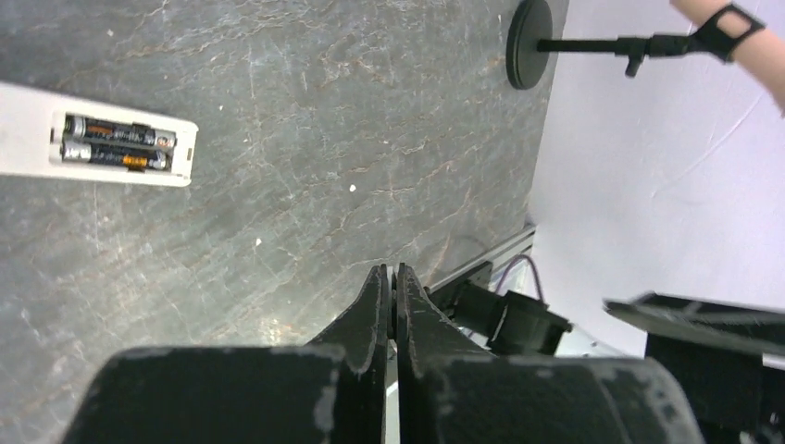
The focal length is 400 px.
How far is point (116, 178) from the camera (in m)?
0.188
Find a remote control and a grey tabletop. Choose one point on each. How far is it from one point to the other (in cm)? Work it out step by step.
Remote control: pixel (33, 140), depth ~ 16.1 cm
Grey tabletop: pixel (305, 166), depth ~ 30.4 cm
Offset across the image ~ 7.9 cm
Depth offset = 30.4 - 16.1 = 14.3 cm
Total distance = sqrt(offset across the image**2 + depth offset**2) = sqrt(7.9**2 + 14.3**2) = 16.3 cm
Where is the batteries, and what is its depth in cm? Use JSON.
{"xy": [118, 132], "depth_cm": 18.4}
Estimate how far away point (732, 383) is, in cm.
19.9
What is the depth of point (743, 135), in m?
0.577
